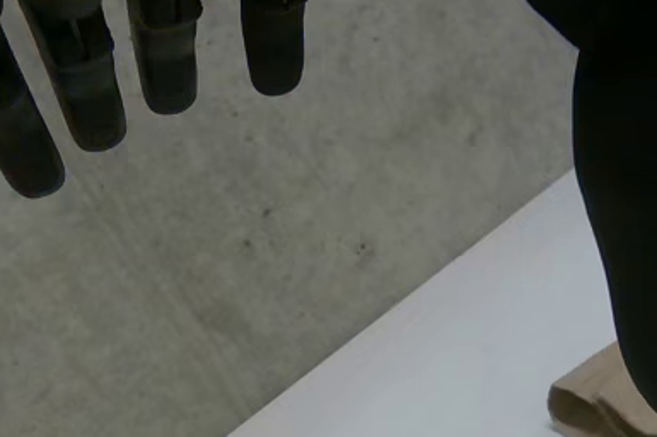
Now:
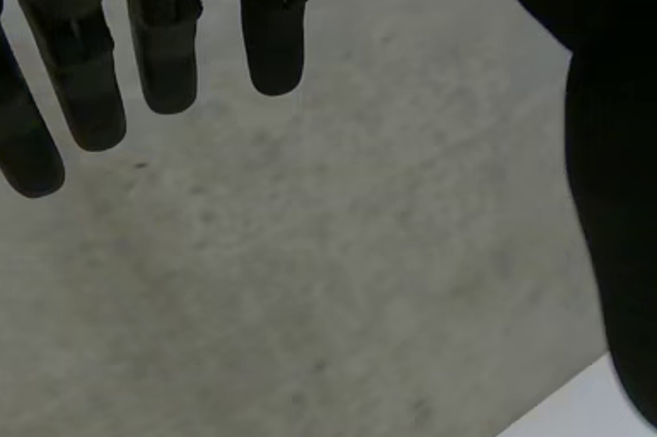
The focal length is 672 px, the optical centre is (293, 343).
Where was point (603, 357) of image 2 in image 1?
[542, 193]
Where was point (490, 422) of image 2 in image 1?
[431, 261]
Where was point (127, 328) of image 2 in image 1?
[75, 180]
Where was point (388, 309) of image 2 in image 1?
[330, 155]
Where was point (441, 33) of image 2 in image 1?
out of view
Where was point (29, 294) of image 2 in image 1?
out of view
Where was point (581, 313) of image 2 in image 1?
[517, 154]
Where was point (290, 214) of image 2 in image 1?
[229, 60]
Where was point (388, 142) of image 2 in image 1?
out of view
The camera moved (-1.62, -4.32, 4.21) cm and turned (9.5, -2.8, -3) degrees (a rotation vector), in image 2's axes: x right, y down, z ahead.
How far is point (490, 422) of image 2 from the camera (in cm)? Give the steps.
Match in image 1: (431, 261)
Lens distortion: small
With the camera's turn undone = (431, 261) rotated by (-9.5, 2.8, 3) degrees = (466, 381)
Shift in y = 381 − 422 = -41 px
Pixels from centre = 381 − 343 = 38 px
Depth = (focal length × move down − pixels from centre × move ahead) / shift = (672 × (-4.32) − 38 × 4.21) / (-41) = (-2903.04 − 159.98) / (-41) = -3063.02 / (-41) = 74.7 cm
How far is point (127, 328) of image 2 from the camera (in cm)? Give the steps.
Match in image 1: (75, 180)
Lens distortion: small
With the camera's turn undone = (75, 180) rotated by (-9.5, 2.8, 3) degrees = (122, 286)
Shift in y = 286 − 328 = -42 px
Pixels from centre = 286 − 343 = -57 px
Depth = (focal length × move down − pixels from centre × move ahead) / shift = (672 × (-4.32) − (-57) × 4.21) / (-42) = (-2903.04 − (-239.97)) / (-42) = -2663.07 / (-42) = 63.4 cm
